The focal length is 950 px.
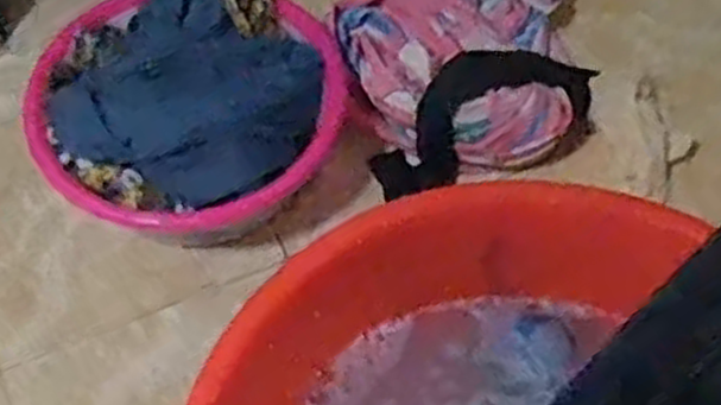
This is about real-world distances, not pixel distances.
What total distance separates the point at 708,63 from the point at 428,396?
1.830 ft

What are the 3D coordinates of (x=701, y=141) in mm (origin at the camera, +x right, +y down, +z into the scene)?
(370, -64, 1064)

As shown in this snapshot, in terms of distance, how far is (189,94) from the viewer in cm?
93.7

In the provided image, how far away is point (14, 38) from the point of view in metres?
1.09

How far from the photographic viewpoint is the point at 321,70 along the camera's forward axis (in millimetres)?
965

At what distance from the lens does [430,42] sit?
994 millimetres

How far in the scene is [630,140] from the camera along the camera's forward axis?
38.31 inches

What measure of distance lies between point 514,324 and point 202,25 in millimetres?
429

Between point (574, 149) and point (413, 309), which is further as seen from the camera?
point (574, 149)

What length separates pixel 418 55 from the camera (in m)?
0.97

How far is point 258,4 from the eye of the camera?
97.9cm

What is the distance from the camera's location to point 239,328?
0.70 m

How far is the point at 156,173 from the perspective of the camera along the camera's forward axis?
2.972 ft

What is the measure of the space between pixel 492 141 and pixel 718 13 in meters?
0.40

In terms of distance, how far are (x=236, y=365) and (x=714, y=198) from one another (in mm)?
619

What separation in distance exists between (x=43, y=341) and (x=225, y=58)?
32.7 centimetres

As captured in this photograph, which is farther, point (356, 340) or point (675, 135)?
point (675, 135)

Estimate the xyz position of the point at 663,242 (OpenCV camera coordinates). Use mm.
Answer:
(244, 34, 782)

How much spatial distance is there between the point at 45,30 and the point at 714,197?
0.77m

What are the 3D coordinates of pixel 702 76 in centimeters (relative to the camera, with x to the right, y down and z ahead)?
(38.3, -14.0, 110.2)
